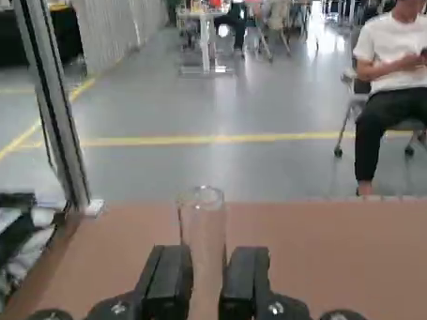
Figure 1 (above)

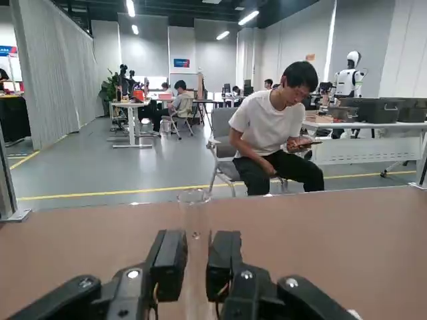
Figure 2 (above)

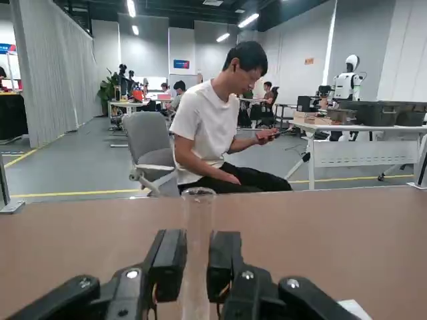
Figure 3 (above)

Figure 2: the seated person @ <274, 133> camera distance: 1.50 meters.
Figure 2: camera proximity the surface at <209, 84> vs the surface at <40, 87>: The surface at <40, 87>.
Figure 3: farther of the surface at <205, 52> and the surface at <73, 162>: The surface at <205, 52>.
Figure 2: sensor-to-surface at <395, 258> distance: 0.45 meters.
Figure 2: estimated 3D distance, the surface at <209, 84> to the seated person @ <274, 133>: 5.32 meters.
